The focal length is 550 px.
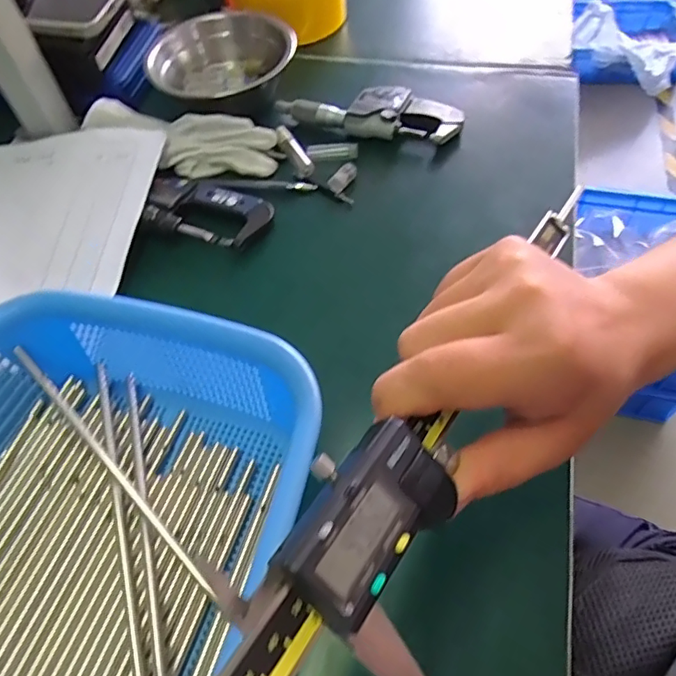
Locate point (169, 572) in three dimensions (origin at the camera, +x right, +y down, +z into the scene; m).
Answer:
(-0.087, 0.120, 0.281)

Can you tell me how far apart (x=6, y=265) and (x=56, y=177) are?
83 millimetres

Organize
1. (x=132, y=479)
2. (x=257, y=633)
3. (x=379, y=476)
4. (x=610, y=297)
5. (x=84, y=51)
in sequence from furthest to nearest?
(x=84, y=51) > (x=132, y=479) > (x=610, y=297) > (x=379, y=476) > (x=257, y=633)

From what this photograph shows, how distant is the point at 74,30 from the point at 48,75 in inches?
1.67

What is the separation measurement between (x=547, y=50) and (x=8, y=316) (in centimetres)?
50.9

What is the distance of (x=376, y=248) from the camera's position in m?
0.439

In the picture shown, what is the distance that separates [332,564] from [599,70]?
1.782 m

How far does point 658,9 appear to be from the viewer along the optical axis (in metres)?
1.637

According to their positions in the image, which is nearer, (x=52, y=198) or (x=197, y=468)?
(x=197, y=468)

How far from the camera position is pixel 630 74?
4.912 feet

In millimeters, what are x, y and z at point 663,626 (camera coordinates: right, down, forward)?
(202, 180, 341)

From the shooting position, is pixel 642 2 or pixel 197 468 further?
pixel 642 2

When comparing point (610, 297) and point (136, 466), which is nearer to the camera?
point (610, 297)

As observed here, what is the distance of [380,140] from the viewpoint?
45.9 cm

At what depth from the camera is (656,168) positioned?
1.588m

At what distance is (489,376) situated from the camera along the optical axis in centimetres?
17.5

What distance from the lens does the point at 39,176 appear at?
0.443 metres

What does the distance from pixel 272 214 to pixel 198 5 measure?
1.208 feet

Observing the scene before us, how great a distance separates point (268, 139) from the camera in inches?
17.97

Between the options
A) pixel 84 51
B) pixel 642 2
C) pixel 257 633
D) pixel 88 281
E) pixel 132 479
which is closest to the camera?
pixel 257 633

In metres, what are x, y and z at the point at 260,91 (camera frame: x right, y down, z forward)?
(-0.066, -0.212, 0.472)

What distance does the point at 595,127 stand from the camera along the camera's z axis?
5.141ft

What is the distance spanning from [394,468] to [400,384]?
0.098ft
